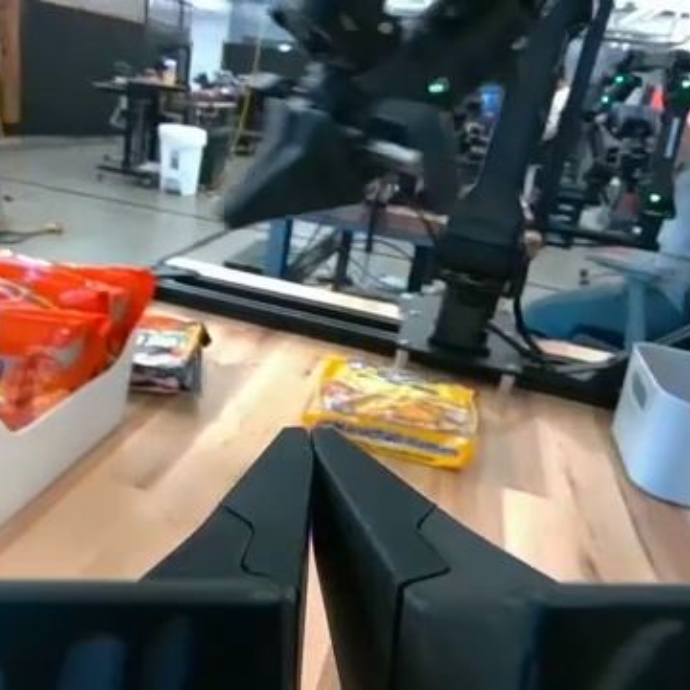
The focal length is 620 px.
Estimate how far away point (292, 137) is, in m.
0.34
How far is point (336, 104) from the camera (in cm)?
33.8
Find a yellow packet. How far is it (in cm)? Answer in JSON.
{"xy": [401, 413], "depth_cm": 48.3}
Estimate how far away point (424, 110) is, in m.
0.28
